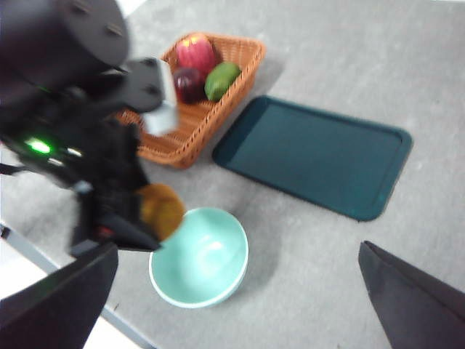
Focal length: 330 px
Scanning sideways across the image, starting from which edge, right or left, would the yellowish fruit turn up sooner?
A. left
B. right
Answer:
A.
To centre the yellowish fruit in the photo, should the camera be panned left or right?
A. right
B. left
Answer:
B.
